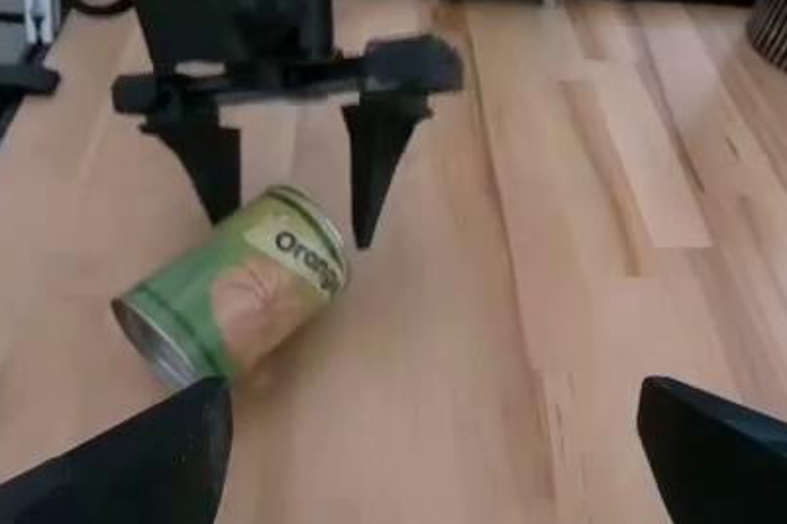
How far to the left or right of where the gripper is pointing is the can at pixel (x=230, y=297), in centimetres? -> left 8.0
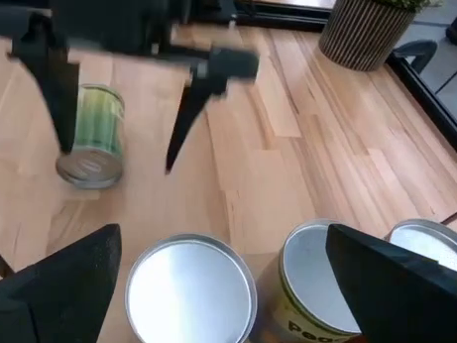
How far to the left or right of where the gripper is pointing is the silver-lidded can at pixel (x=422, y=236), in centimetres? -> right 13.7
